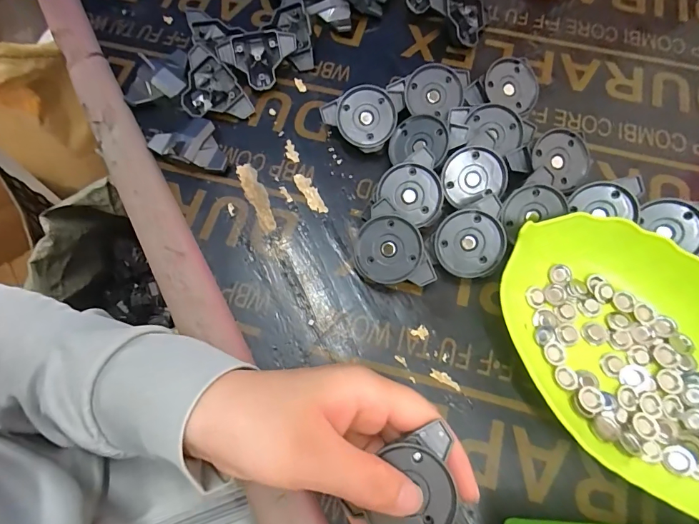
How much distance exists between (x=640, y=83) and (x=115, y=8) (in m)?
0.443

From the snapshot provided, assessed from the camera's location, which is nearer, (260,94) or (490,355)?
(490,355)

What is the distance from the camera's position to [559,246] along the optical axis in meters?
0.251

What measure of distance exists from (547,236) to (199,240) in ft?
0.745

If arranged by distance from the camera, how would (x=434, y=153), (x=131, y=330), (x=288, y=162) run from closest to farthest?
(x=131, y=330) < (x=434, y=153) < (x=288, y=162)

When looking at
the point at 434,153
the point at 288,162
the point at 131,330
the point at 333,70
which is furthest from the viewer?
the point at 333,70

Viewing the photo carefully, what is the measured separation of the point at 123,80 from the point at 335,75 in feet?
0.562

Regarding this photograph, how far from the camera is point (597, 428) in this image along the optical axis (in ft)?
0.721

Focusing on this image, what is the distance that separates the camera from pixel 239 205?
28.4 cm

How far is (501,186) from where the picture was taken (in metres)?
0.264

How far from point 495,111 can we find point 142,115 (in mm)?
263

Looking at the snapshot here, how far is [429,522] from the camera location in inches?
6.92

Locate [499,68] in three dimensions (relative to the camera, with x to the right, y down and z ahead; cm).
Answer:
(10.7, -13.9, 28.6)

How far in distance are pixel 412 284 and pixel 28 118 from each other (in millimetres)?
738

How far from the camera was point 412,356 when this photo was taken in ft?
0.806

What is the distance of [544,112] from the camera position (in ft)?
0.998

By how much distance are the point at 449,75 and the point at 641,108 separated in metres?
0.154

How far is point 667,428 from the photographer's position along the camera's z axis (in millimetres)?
222

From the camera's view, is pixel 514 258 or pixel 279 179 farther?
pixel 279 179

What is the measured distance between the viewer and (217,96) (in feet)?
1.008

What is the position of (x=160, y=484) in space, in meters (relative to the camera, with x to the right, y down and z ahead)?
(-0.124, 0.146, 0.262)

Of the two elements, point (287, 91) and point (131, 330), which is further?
point (287, 91)

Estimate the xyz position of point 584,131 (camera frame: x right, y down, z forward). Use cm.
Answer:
(17.6, -9.8, 29.9)
